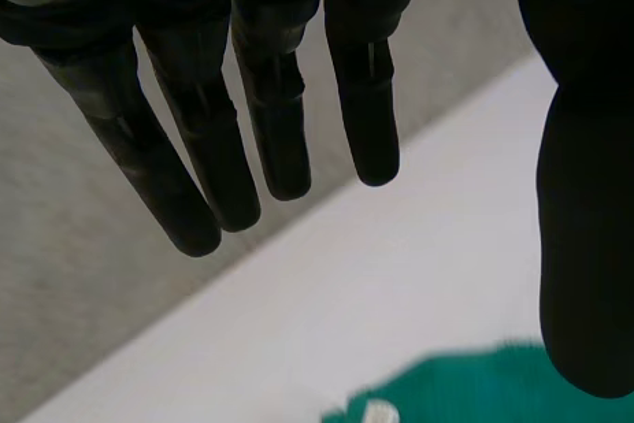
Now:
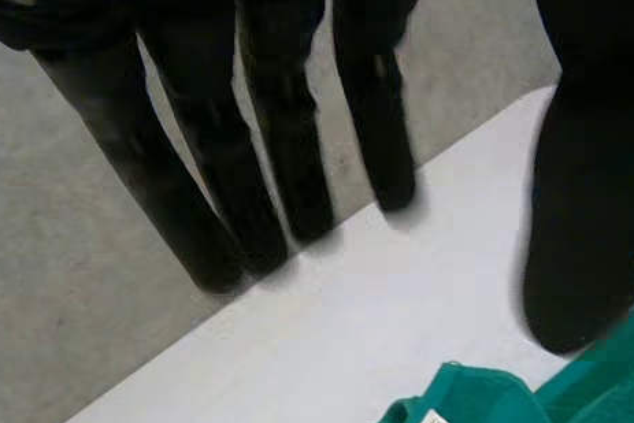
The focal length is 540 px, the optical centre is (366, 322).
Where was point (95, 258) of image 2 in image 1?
[78, 211]
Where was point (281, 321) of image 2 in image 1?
[291, 279]
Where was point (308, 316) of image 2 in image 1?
[322, 273]
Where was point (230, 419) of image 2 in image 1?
[233, 388]
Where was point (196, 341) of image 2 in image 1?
[196, 307]
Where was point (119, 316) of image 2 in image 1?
[109, 279]
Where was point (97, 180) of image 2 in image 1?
[78, 120]
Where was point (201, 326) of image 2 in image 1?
[202, 291]
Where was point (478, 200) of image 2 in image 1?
[513, 141]
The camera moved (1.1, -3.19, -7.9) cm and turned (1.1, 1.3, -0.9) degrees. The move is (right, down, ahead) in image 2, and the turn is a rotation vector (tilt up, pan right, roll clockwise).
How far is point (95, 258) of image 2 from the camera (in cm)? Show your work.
Match in image 1: (78, 211)
Lens distortion: small
Without the rotation = (78, 211) rotated by (-1.1, -1.3, 0.9) degrees = (65, 216)
Disparity in y = 216 − 258 = -42 px
Pixels from centre = 216 − 322 = -106 px
Depth = (focal length × move down − pixels from centre × move ahead) / disparity = (540 × (-3.19) − (-106) × (-7.9)) / (-42) = (-1722.6 − 837.4) / (-42) = -2560 / (-42) = 61.0 cm
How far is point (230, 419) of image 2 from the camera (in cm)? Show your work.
Match in image 1: (233, 388)
Lens distortion: small
Without the rotation = (233, 388) rotated by (-1.1, -1.3, 0.9) degrees = (218, 397)
Disparity in y = 397 − 419 = -22 px
Pixels from centre = 397 − 322 = 75 px
Depth = (focal length × move down − pixels from centre × move ahead) / disparity = (540 × (-3.19) − 75 × (-7.9)) / (-22) = (-1722.6 − (-592.5)) / (-22) = -1130.1 / (-22) = 51.4 cm
